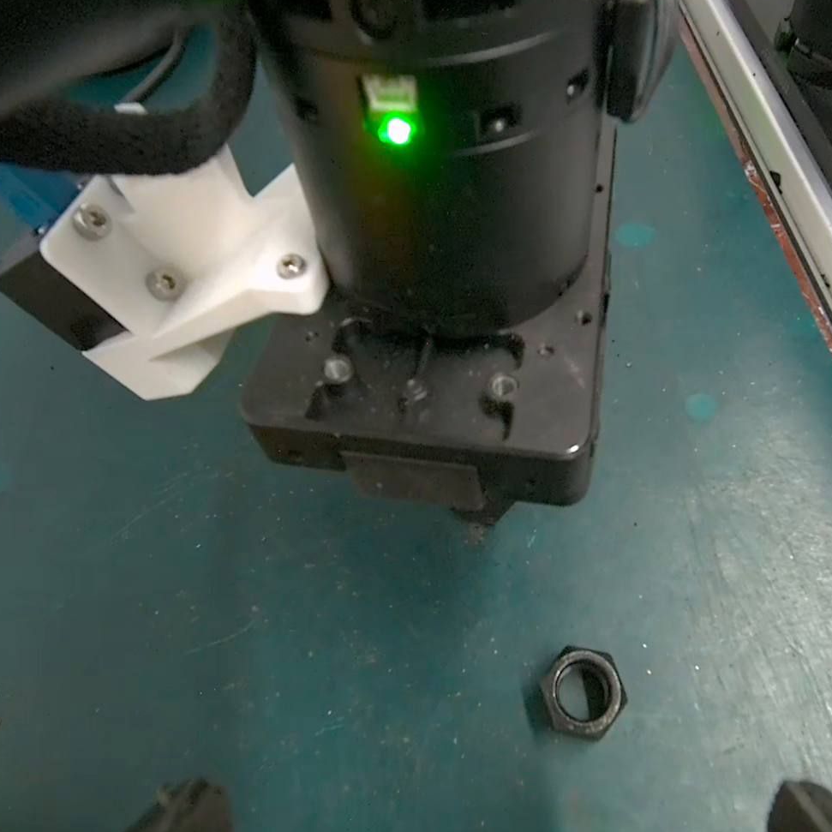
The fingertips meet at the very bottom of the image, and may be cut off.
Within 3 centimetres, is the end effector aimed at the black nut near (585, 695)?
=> no
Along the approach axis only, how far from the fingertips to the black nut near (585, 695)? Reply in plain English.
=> The fingertips would come level with the black nut near (585, 695) after a forward move of 7.1 centimetres.
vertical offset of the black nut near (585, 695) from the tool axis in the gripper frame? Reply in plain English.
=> The up/down move of the end effector in its own frame that lines it up with the black nut near (585, 695) is 4.7 centimetres down.
